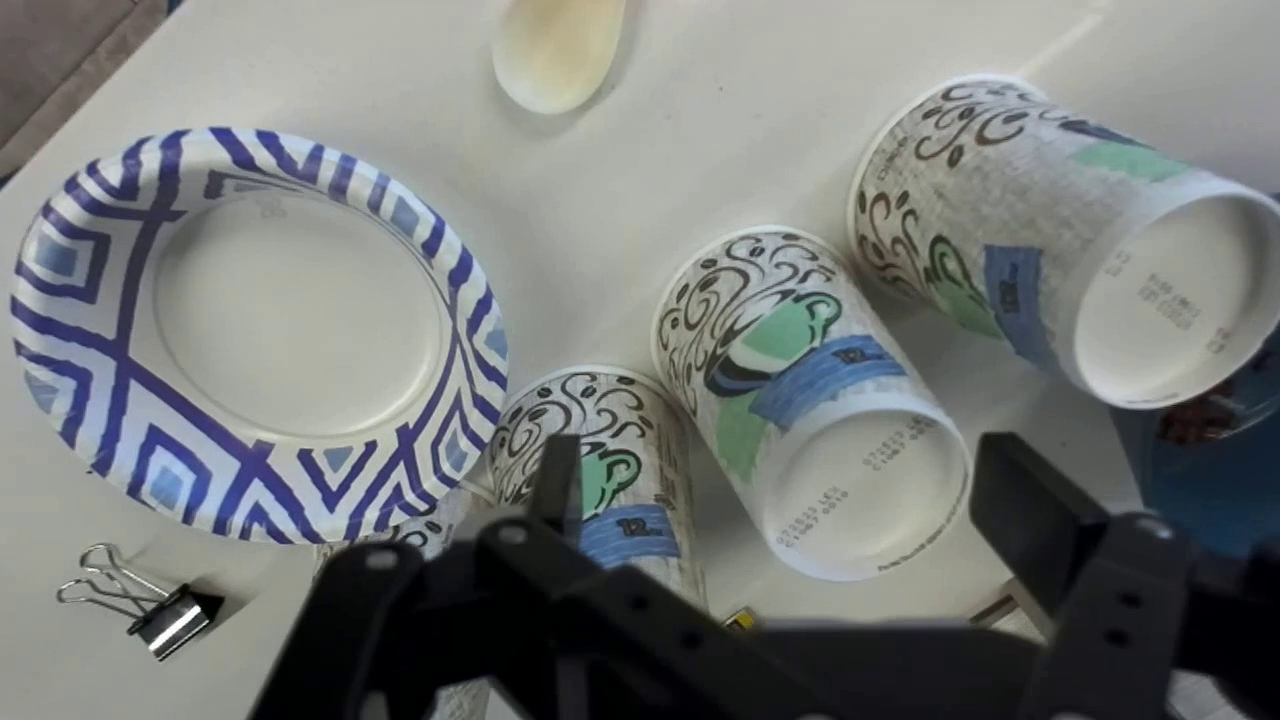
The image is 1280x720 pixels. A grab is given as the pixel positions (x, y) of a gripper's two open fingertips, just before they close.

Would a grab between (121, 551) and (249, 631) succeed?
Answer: Yes

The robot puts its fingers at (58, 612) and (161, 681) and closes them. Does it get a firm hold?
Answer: No

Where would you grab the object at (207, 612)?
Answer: [[106, 585], [238, 626]]

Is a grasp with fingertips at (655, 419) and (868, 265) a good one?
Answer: No

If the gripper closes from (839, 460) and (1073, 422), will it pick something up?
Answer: No

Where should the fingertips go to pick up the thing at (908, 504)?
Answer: [[700, 491], [941, 351]]

